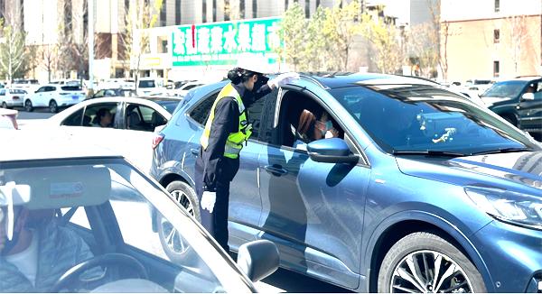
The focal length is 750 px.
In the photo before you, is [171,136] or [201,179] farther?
[171,136]

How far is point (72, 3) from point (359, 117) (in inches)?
2808

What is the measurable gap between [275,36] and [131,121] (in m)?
40.6

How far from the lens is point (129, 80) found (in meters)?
61.5

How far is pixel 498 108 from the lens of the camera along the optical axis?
64.4 feet

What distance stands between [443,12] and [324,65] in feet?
67.0

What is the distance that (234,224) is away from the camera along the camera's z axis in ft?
20.5

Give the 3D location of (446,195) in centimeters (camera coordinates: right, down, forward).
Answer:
(105, 29, 453)

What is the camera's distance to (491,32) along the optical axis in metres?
66.2

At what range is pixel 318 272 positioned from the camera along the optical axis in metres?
5.40

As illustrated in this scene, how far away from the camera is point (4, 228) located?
3232 mm

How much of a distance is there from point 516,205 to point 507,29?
208 feet

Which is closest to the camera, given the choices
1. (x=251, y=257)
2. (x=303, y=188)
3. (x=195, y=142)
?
(x=251, y=257)

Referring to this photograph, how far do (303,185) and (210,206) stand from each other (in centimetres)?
78

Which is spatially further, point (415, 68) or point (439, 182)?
point (415, 68)

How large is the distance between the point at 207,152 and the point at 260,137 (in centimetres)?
54

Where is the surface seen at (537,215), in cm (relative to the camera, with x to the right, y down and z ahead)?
(150, 39, 425)

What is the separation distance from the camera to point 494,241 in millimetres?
4238

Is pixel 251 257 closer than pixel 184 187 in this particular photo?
Yes

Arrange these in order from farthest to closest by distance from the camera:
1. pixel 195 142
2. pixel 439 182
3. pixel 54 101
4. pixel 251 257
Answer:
pixel 54 101 → pixel 195 142 → pixel 439 182 → pixel 251 257

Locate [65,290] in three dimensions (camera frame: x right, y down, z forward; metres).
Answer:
(-0.81, 0.57, 2.98)

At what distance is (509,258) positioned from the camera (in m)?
4.17

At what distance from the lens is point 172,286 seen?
122 inches
